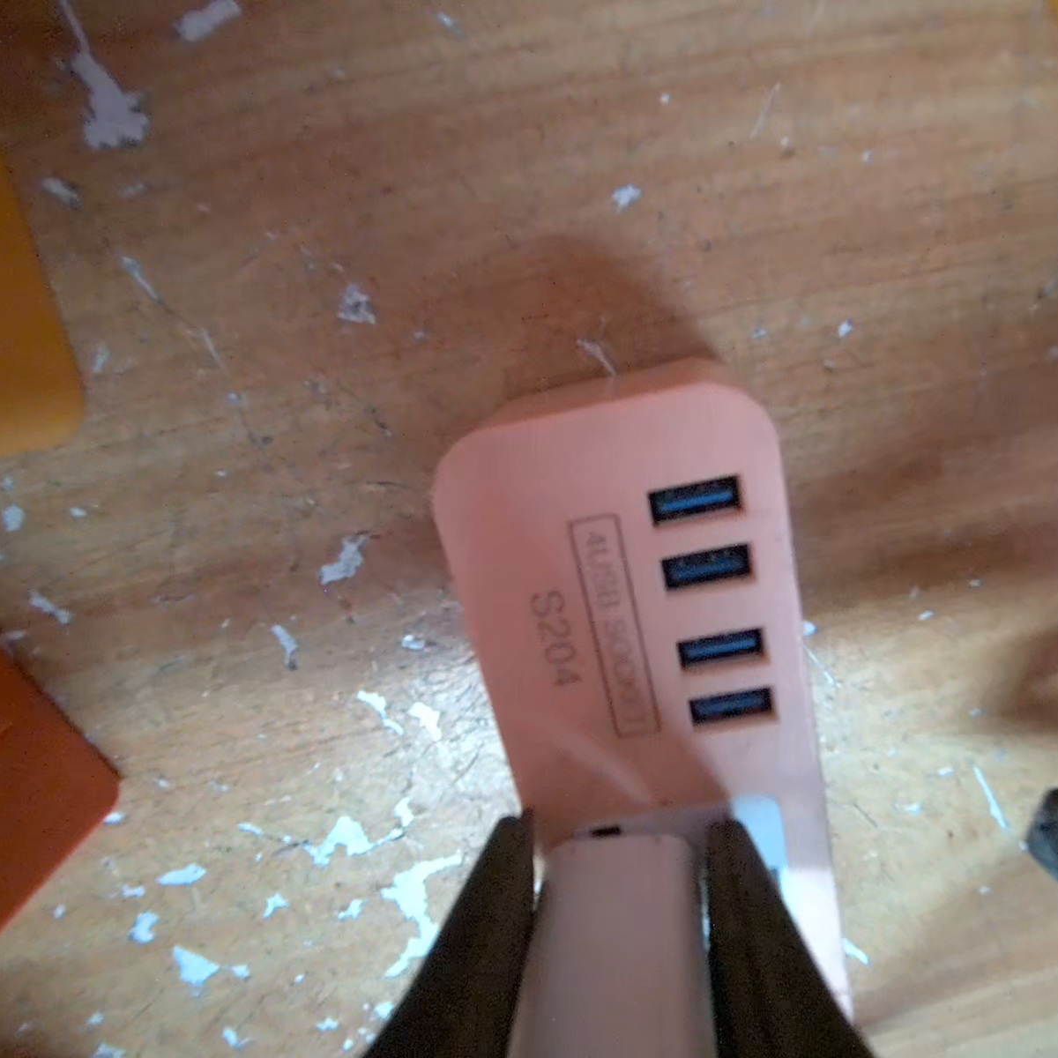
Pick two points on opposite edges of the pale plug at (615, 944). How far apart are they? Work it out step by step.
Physical size ≈ 2.1 cm
Endpoints: (531, 944), (706, 944)
Size in the image = 706 − 531 = 175 px
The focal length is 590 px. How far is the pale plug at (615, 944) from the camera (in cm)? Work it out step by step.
Depth = focal length × physical size / size in the image = 590 × 2.1 / 175 = 7.1 cm
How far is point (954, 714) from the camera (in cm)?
13.8
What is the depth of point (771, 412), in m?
0.12
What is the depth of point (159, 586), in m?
0.11
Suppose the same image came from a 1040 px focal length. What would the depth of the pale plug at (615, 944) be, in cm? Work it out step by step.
Depth = focal length × physical size / size in the image = 1040 × 2.1 / 175 = 12.5 cm
